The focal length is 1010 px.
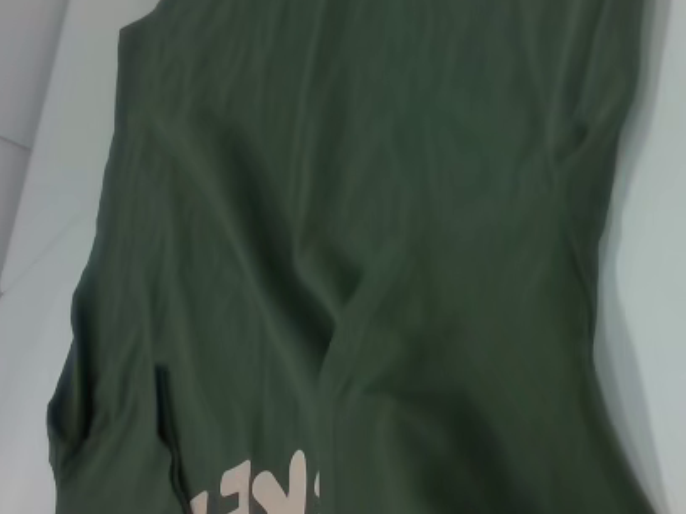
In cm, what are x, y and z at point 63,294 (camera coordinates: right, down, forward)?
(-22.6, 3.1, 82.9)

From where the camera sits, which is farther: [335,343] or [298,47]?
[298,47]

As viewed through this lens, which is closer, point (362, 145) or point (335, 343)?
point (335, 343)

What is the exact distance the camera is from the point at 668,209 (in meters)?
0.301

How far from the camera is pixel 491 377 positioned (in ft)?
1.077

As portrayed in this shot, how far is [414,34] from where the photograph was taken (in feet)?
1.521

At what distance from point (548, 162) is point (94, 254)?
49.5 centimetres

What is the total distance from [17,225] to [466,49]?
0.747 meters

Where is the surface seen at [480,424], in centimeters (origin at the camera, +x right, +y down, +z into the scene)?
(4.4, 5.4, 32.3)

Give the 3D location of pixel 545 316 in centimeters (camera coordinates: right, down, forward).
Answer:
(6.4, 1.9, 32.2)

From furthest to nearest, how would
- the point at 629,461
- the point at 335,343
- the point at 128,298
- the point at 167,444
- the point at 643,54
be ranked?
1. the point at 128,298
2. the point at 167,444
3. the point at 335,343
4. the point at 643,54
5. the point at 629,461

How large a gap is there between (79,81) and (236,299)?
0.593 metres

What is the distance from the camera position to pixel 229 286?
1.758 ft

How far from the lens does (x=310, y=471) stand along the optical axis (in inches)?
15.48

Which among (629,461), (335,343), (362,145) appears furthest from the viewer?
(362,145)

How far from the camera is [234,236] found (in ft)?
1.756

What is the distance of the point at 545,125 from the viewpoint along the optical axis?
357mm

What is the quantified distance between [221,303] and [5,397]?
410mm

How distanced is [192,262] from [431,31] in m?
0.215

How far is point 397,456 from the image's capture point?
33.9 cm

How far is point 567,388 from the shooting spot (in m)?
0.305

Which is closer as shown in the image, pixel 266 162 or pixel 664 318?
pixel 664 318

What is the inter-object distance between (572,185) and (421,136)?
0.104 meters
